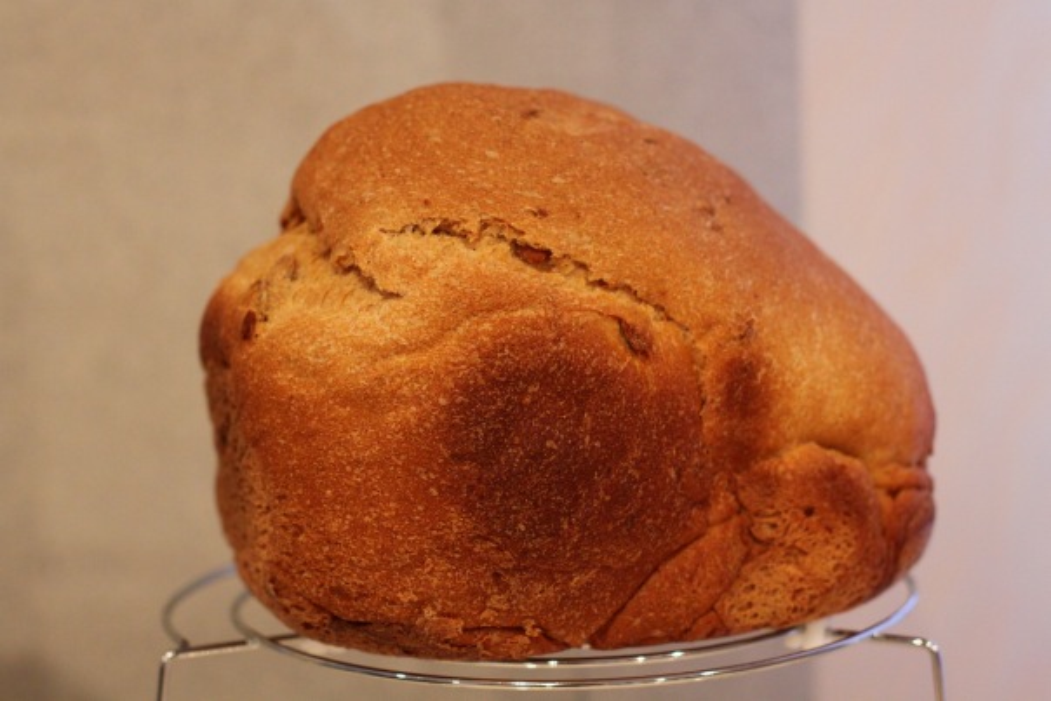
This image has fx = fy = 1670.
How wide should I open the fingers to get around the bread loaf? Report lengths in mm. Answer in a sentence.
The bread loaf is approximately 180 mm in width.
How far away does the bread loaf sit from the point where this was shot? Report lengths in mm. Answer in a sentence.
In this image, the depth of the bread loaf is roughly 391 mm.
